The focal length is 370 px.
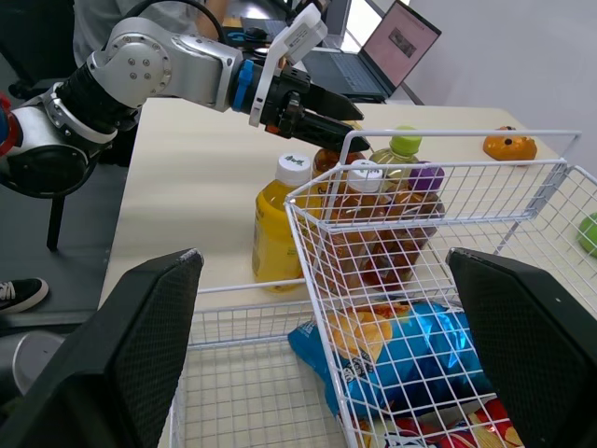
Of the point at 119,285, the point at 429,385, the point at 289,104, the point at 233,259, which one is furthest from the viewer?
the point at 233,259

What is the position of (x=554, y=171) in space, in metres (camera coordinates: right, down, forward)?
(0.191, -0.041, 0.272)

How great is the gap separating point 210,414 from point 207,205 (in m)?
0.257

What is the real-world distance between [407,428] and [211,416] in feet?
0.513

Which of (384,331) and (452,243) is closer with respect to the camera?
(384,331)

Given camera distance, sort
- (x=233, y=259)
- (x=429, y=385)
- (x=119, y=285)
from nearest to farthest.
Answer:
(x=119, y=285)
(x=429, y=385)
(x=233, y=259)

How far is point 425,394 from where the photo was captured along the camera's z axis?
25.0cm

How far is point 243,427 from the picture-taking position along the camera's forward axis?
0.291 metres

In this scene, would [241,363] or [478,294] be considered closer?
[478,294]

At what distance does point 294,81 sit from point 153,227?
0.786 ft

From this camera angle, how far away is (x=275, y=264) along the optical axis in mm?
353

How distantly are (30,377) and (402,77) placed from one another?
1.056m

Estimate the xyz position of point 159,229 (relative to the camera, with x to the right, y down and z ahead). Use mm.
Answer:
(-168, 4, 434)

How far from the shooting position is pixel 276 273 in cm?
36.2

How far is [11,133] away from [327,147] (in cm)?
26.7

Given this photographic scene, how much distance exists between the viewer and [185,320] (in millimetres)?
87

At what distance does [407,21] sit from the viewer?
1.075 m

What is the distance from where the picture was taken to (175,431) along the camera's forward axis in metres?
0.258

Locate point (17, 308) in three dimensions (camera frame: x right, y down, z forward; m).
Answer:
(-0.808, 0.236, 1.028)

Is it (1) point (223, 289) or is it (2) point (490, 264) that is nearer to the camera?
(2) point (490, 264)

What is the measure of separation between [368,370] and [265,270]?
159mm

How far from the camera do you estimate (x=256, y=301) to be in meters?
0.379

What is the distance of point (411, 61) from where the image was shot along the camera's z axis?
40.31 inches
